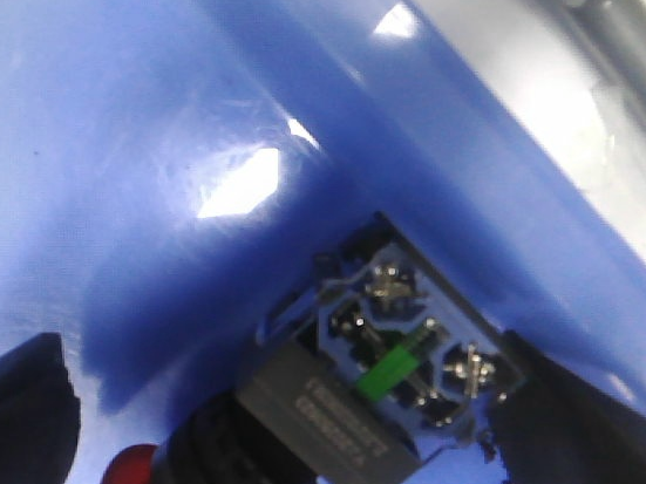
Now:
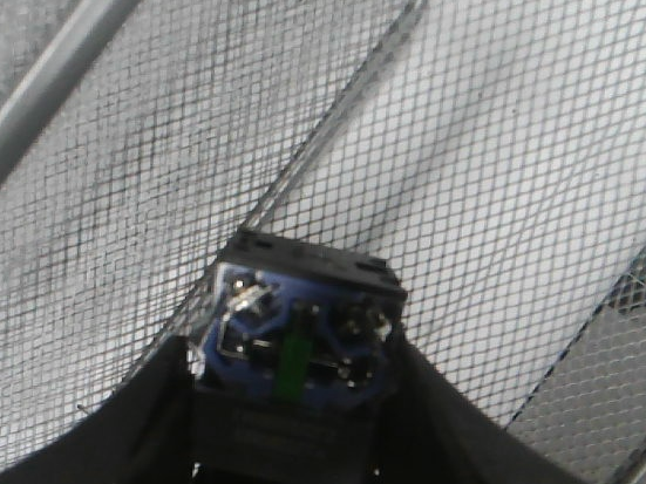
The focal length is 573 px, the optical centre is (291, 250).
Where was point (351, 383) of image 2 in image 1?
moved
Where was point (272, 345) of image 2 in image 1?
moved
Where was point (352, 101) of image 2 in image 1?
out of view
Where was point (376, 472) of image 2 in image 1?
on the gripper
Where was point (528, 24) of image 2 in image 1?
out of view
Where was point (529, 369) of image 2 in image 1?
out of view
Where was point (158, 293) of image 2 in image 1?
out of view
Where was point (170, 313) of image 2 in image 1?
out of view
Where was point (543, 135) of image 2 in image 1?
out of view
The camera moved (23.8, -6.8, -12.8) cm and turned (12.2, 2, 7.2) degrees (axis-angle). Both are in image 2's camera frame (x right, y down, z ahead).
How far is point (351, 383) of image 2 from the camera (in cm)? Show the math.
Same point in image 1: it moved, so can't triangulate
Depth ~ 10.6 cm
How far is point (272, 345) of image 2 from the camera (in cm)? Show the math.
Same point in image 1: it moved, so can't triangulate
Depth ~ 10.8 cm
